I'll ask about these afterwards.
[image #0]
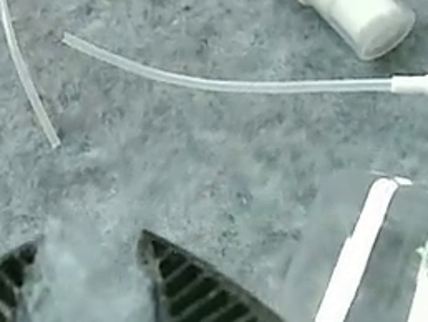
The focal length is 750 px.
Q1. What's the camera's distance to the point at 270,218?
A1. 0.204 m

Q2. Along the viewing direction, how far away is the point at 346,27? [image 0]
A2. 0.208 m

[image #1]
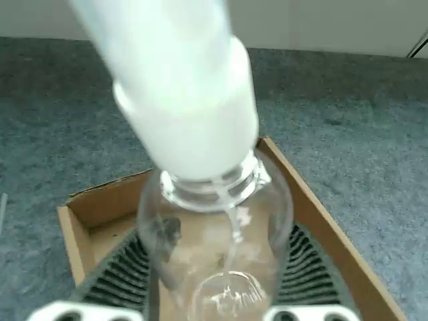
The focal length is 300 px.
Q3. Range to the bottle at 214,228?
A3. 0.083 m

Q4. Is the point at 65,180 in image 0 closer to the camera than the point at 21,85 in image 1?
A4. yes

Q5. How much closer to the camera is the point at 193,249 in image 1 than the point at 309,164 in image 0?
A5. 0.122 m

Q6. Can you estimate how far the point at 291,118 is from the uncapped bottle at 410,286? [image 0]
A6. 0.053 m

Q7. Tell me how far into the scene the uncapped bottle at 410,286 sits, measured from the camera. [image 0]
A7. 0.191 m

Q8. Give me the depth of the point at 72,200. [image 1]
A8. 0.186 m

